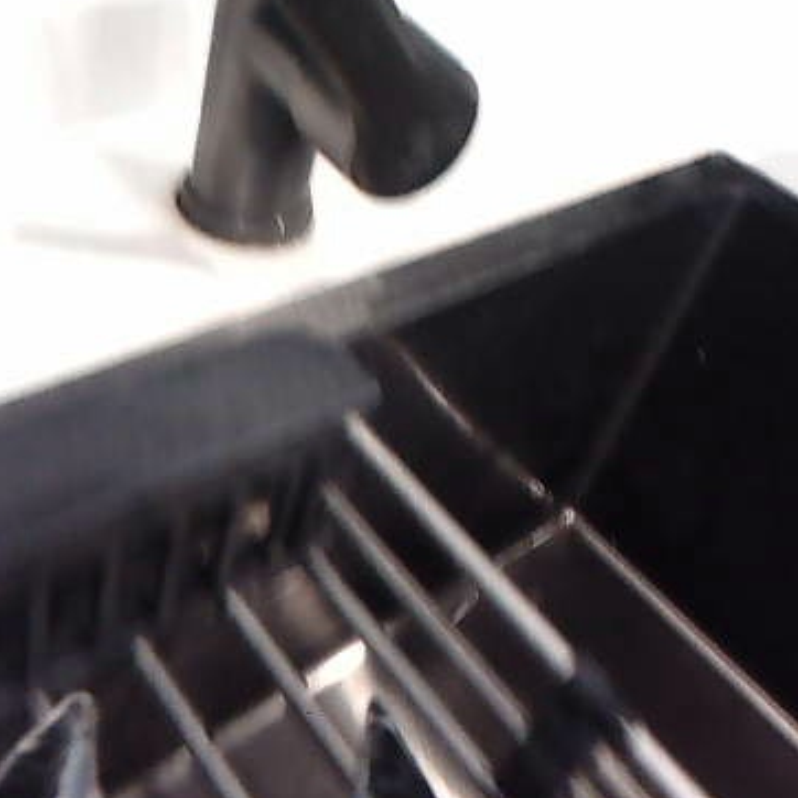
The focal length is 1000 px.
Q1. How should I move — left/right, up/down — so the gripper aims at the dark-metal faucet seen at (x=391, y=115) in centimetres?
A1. 2.4 right; 0.7 up

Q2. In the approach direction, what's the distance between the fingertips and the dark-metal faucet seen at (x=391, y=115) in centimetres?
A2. 18.0

